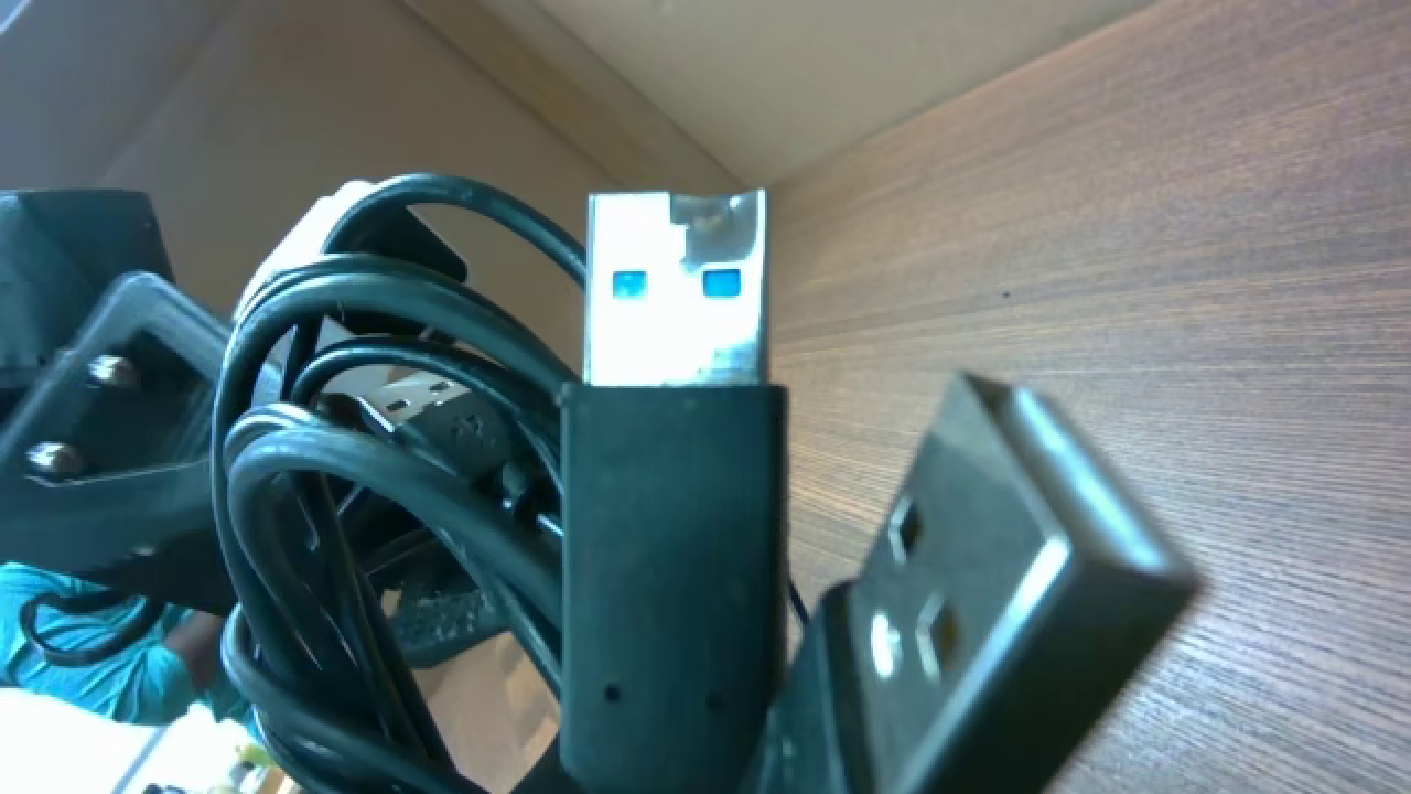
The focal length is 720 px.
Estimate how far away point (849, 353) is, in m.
0.502
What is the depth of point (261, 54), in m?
0.781
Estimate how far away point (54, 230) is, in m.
0.219
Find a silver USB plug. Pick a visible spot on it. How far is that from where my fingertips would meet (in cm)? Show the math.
Where the fingertips would meet: pixel (696, 658), depth ≈ 9.5 cm
Silver USB plug: pixel (677, 245), depth ≈ 8.7 cm
Ahead = object depth - fingertip depth = 8.7 - 9.5 = -0.8 cm
Right of the fingertips ≈ -0.2 cm
Down from the fingertips ≈ -5.3 cm
Straight-line distance = √(ahead² + right² + down²) = √((-0.8)² + (-0.2)² + (-5.3)²) = 5.4 cm
